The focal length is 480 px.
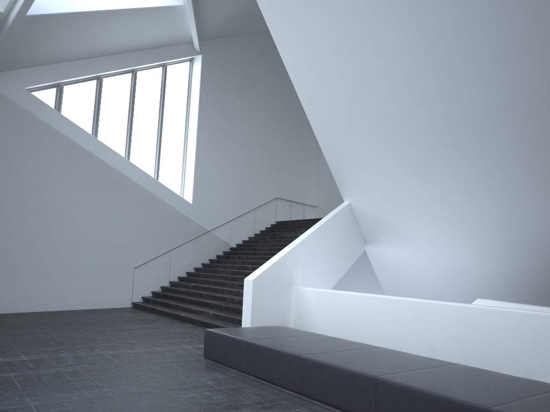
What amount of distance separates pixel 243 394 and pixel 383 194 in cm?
878

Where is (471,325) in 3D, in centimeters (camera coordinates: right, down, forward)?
(326, 198, 790)

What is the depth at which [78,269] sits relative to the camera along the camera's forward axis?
1414 cm

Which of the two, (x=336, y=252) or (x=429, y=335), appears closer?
(x=429, y=335)

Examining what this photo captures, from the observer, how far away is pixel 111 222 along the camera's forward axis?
49.5 feet

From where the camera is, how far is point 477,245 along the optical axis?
12139 mm

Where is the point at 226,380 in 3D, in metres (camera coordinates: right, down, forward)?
(-0.67, 2.39, 6.54)

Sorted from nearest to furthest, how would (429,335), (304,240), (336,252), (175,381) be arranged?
(175,381) < (429,335) < (304,240) < (336,252)

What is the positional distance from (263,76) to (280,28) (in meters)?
10.6

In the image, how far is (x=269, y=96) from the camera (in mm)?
21837

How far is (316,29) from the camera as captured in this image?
33.8 feet

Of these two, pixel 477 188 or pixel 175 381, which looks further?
pixel 477 188

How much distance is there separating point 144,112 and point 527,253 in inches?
507

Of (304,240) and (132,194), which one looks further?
(132,194)

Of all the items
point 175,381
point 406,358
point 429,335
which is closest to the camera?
point 406,358

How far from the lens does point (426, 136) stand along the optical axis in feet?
34.0

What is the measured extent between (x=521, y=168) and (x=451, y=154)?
1.49 metres

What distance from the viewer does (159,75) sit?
57.8ft

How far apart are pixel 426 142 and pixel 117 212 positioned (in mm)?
9767

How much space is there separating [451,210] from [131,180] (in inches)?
393

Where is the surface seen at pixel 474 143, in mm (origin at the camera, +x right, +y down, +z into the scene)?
(3988, -1251, 9521)

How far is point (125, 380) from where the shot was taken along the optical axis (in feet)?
20.6

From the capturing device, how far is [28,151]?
13.1 metres
